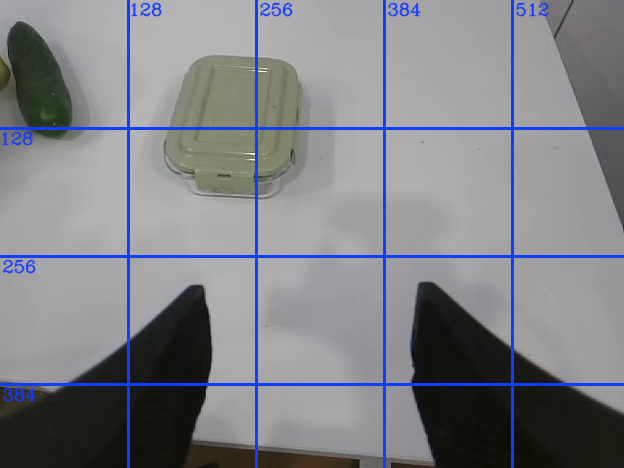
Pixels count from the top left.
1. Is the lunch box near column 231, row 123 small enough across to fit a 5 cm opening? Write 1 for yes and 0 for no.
0
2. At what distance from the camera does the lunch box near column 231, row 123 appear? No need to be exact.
Roughly 39 cm
